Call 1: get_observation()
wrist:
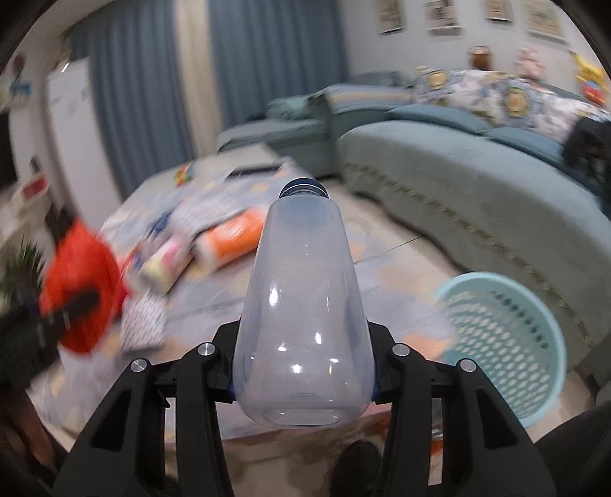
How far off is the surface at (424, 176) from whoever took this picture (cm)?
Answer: 79.6 cm
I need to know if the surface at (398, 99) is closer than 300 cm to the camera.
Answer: Yep
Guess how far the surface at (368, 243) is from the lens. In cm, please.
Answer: 32.5 cm
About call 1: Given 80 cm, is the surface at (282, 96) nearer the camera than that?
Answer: Nope
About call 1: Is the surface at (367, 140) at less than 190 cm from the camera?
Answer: Yep
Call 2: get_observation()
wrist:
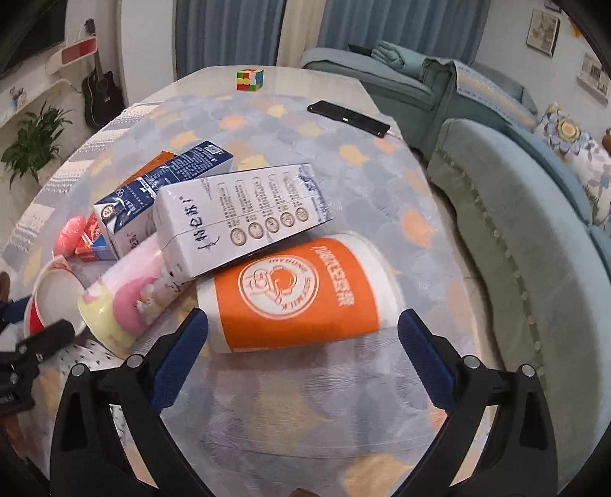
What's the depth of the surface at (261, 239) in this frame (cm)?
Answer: 14.4 cm
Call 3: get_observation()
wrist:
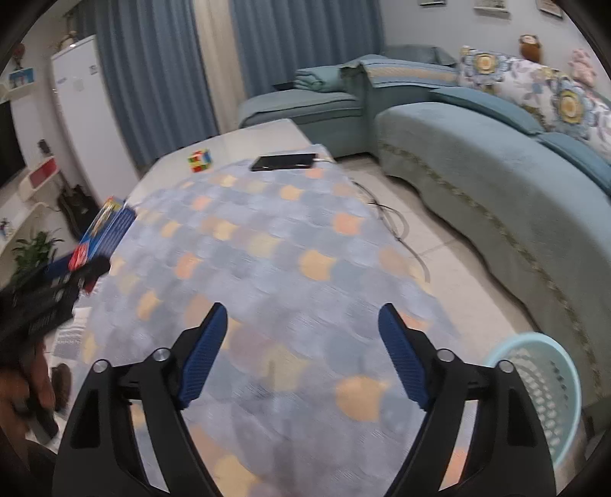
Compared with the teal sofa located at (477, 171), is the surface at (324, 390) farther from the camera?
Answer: Nope
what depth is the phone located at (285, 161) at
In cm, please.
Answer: 56.3 cm
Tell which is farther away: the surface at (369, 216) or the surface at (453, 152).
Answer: The surface at (453, 152)
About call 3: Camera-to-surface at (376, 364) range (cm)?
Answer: 20.3 cm
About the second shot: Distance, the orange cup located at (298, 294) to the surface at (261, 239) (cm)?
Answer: 4.2 cm
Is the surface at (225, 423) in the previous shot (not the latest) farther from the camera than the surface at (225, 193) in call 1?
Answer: Nope
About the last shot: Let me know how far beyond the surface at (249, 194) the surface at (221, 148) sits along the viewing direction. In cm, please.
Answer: 34.1 cm
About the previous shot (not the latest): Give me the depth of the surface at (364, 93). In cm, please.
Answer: 64.6 cm
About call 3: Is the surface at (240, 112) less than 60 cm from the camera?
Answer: Nope
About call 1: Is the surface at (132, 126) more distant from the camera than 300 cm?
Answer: Nope
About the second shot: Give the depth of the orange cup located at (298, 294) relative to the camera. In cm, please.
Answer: 13.0 cm
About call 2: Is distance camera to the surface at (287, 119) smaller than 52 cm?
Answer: Yep
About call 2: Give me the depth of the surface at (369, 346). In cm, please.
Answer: 16.3 cm
